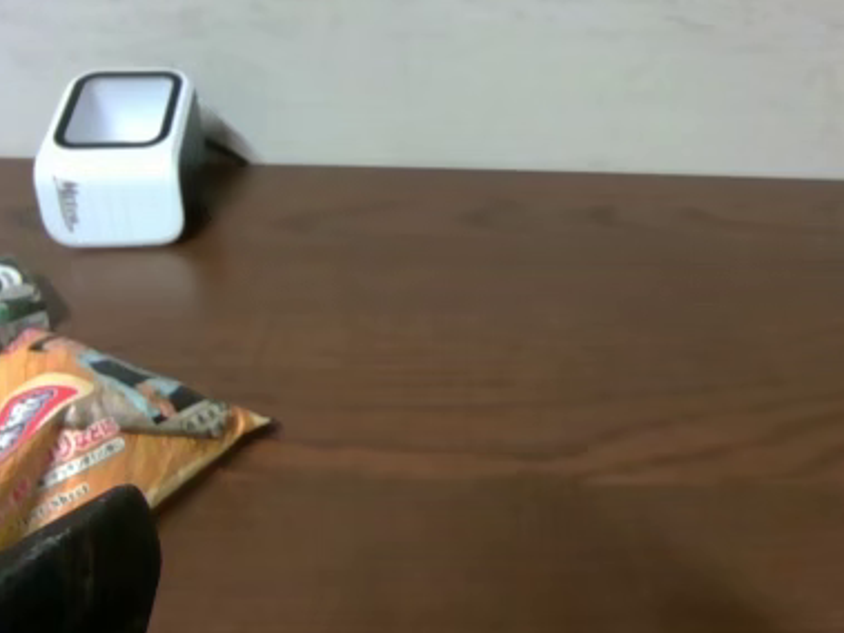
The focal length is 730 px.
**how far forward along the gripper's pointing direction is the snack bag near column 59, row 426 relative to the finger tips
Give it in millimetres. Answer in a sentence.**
Depth-wise, along the approach, the snack bag near column 59, row 426 lies in front of the fingers by 157 mm.

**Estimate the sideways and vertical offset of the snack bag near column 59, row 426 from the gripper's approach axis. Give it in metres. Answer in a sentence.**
To line the gripper up with the snack bag near column 59, row 426 in its own frame, it should move 0.177 m to the left and 0.097 m down.

